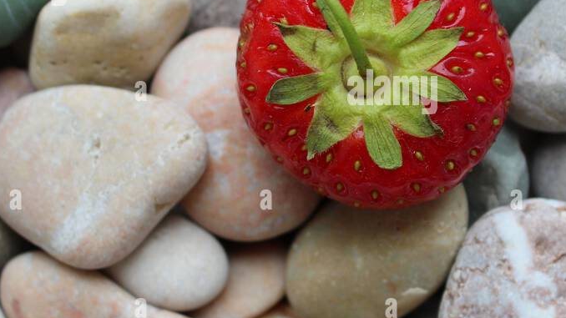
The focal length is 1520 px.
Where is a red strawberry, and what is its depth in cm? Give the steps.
Position in the image: (398, 51)
Endpoints: (248, 3), (493, 138)
Apparent size = sqrt((493 - 248)**2 + (138 - 3)**2) = 280 px
Actual size ~ 3.3 cm
Depth = focal length * actual size / apparent size = 1520 * 3.3 / 280 = 17.9 cm
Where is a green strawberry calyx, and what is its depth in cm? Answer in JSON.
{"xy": [370, 71], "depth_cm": 18.0}
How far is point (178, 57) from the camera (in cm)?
20.5
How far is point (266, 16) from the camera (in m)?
0.182
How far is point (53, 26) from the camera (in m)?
0.197
